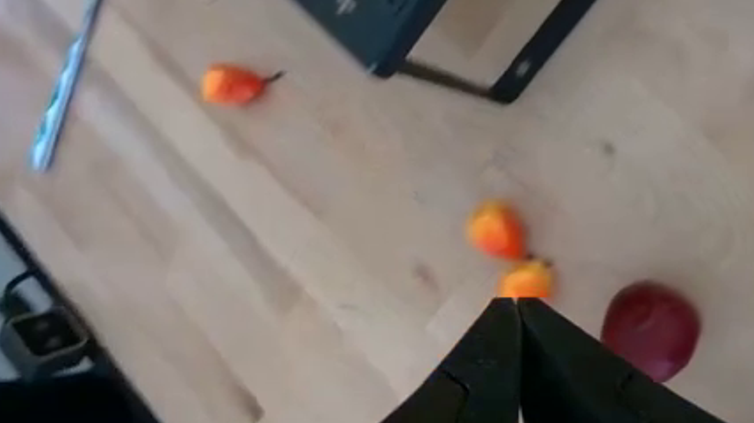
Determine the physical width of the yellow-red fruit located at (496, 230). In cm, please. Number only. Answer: 3
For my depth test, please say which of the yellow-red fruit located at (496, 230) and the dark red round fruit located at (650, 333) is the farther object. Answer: yellow-red fruit
